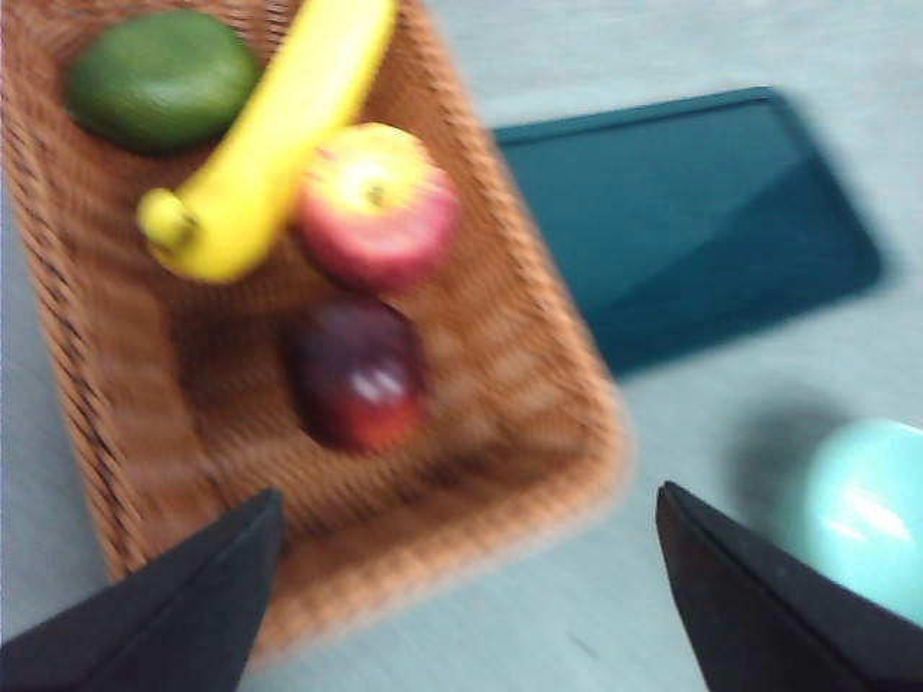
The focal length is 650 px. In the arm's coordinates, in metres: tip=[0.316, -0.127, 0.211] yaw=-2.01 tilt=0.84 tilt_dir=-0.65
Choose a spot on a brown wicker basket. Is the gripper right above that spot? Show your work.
Brown wicker basket: pixel (180, 418)
Spot straight below the gripper: (394, 582)
Error right in the picture ≈ -0.090 m
Error up in the picture ≈ 0.068 m
Picture right, in the arm's axes = (cos(yaw), sin(yaw)) = (cos(-2.01), sin(-2.01)) = (-0.425, -0.905)
Picture up, in the arm's axes = (-sin(yaw), cos(yaw)) = (0.905, -0.425)
Move = error right · picture right + error up · picture up = -0.090 · (-0.425, -0.905) + 0.068 · (0.905, -0.425) = (0.100, 0.053) m
New position = tip + move = (0.316, -0.127) + (0.100, 0.053) = (0.416, -0.074) m
Length of the move = √(0.100² + 0.053²) = 0.113 m
Lined up (within 0.02 m)? 0.113 ≥ 0.02, so no
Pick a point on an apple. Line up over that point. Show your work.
Apple: pixel (380, 209)
Spot straight below the gripper: (394, 582)
Error right in the picture ≈ -0.017 m
Error up in the picture ≈ 0.144 m
Picture right, in the arm's axes = (cos(yaw), sin(yaw)) = (cos(-2.01), sin(-2.01)) = (-0.425, -0.905)
Picture up, in the arm's axes = (-sin(yaw), cos(yaw)) = (0.905, -0.425)
Move = error right · picture right + error up · picture up = -0.017 · (-0.425, -0.905) + 0.144 · (0.905, -0.425) = (0.138, -0.046) m
New position = tip + move = (0.316, -0.127) + (0.138, -0.046) = (0.454, -0.173) m
Length of the move = √(0.138² + (-0.046)²) = 0.145 m
Already lined up (within 0.02 m)? 0.145 ≥ 0.02, so no
